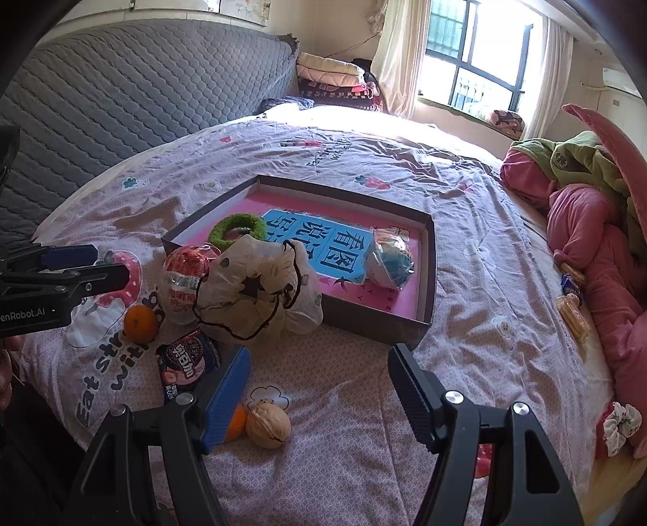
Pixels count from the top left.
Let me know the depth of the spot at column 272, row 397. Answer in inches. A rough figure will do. It's roughly 7 in from the lens.
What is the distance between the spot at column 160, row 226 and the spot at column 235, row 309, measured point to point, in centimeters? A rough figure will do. Just about 26 cm.
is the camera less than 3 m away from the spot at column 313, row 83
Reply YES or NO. YES
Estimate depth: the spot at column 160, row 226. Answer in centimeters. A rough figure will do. The spot at column 160, row 226 sits about 32 cm away.
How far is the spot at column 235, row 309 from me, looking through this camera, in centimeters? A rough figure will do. It's about 18 cm away.
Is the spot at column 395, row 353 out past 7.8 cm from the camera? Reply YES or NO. YES
